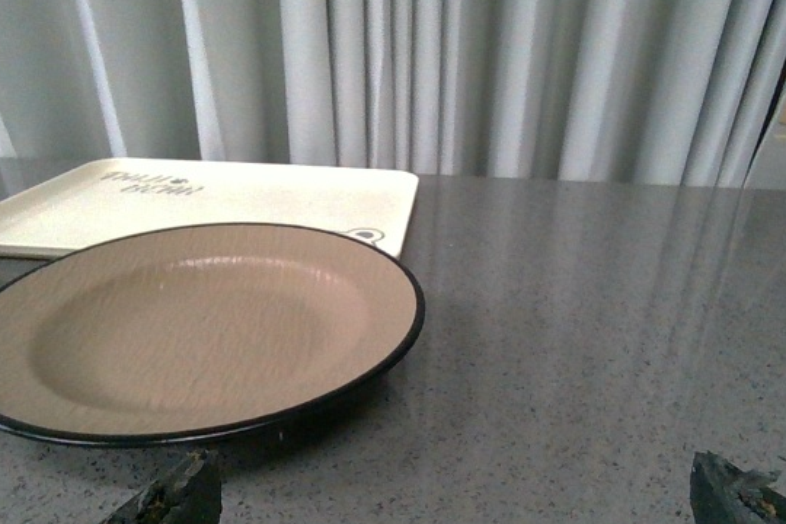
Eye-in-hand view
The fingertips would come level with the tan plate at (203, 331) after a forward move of 0.211 m.
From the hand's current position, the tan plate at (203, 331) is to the left.
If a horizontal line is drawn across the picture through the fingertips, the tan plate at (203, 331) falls above it.
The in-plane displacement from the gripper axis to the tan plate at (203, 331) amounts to 0.118 m left and 0.091 m down.
